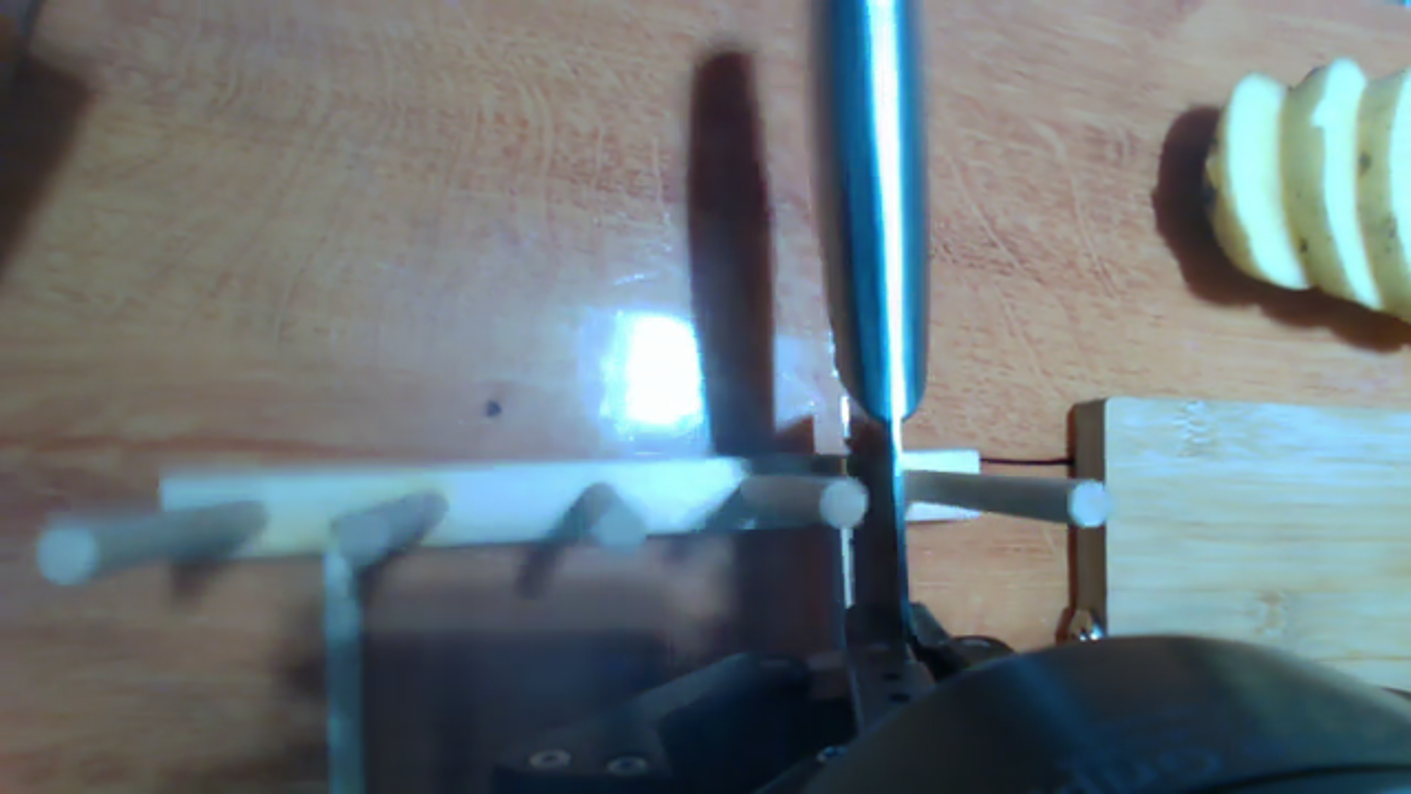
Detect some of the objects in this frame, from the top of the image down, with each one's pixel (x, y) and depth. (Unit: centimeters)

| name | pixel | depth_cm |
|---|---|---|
| sliced potato | [1319, 140] | 28.5 |
| sliced potato | [1244, 177] | 28.7 |
| white wooden peg rack | [272, 512] | 25.2 |
| wooden cutting board | [1288, 528] | 29.2 |

